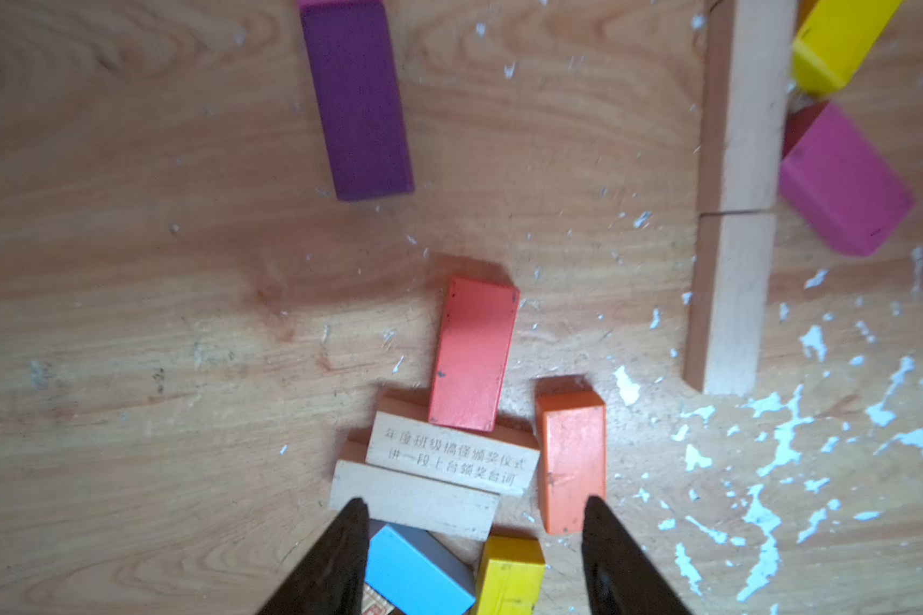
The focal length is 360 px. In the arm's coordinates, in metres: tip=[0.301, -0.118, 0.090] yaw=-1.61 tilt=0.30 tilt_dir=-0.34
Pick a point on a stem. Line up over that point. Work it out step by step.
Stem: at (740, 166)
Spot straight below the gripper: (462, 409)
Error right in the image ≈ 0.113 m
Error up in the image ≈ 0.094 m
Image right, in the arm's axes = (cos(yaw), sin(yaw)) = (cos(-1.61), sin(-1.61)) = (-0.039, -0.999)
Image up, in the arm's axes = (-sin(yaw), cos(yaw)) = (0.999, -0.039)
Move = error right * image right + error up * image up = 0.113 * (-0.039, -0.999) + 0.094 * (0.999, -0.039) = (0.089, -0.117) m
Target = tip + move = (0.301, -0.118) + (0.089, -0.117) = (0.390, -0.235) m
Distance to move = sqrt(0.089^2 + (-0.117)^2) = 0.147 m
Lined up to begin with (within 0.02 m)? 0.147 >= 0.02, so no
